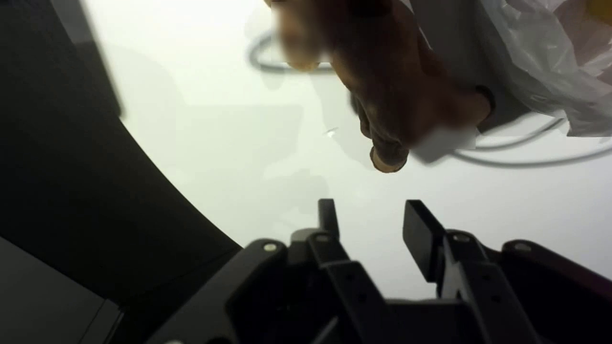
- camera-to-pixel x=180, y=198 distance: 16.1in
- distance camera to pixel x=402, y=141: 8.4in
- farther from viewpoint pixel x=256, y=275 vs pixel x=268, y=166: Pixel x=268, y=166
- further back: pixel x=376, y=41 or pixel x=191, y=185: Pixel x=191, y=185
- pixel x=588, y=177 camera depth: 13.6in
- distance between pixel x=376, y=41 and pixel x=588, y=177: 11.1in
